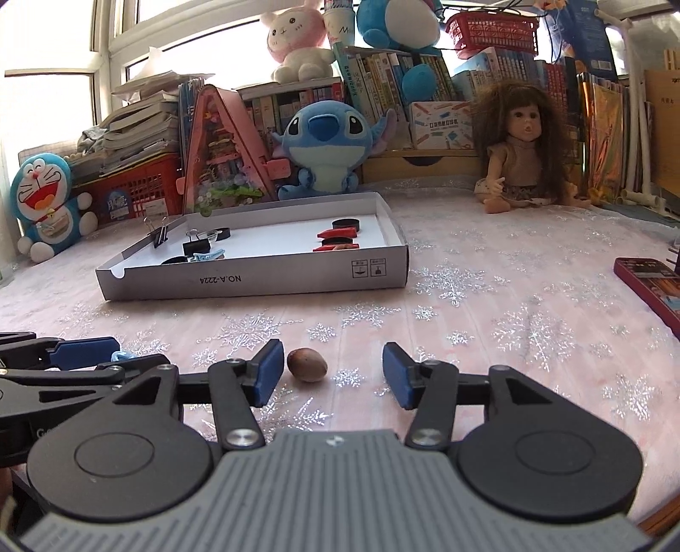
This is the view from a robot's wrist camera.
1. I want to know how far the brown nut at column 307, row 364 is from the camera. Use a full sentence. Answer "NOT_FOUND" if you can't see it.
The camera's distance to the brown nut at column 307, row 364 comes out to 15.9 centimetres.
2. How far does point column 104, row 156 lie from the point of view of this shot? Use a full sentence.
The distance between the lens and point column 104, row 156 is 53.6 centimetres.
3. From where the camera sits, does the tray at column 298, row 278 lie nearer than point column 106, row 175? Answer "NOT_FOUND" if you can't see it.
Yes.
